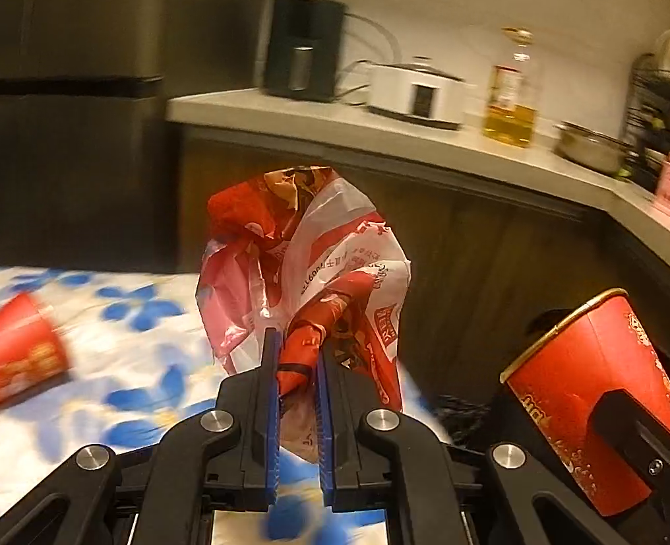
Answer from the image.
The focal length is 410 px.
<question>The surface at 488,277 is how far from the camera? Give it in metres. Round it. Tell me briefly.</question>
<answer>From the lens, the surface at 488,277 is about 0.87 metres away.</answer>
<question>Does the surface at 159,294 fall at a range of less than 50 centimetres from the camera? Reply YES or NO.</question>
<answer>YES.</answer>
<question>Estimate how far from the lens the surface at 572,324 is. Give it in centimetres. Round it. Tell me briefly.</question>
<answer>The distance from the camera to the surface at 572,324 is 14 centimetres.</answer>
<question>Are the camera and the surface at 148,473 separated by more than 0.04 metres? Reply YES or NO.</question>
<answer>YES.</answer>
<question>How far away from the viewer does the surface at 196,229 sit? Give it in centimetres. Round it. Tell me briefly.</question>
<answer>Relative to the camera, the surface at 196,229 sits at a depth of 92 centimetres.</answer>
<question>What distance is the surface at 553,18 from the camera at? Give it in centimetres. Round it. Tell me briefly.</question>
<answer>The camera sees the surface at 553,18 at a depth of 101 centimetres.</answer>
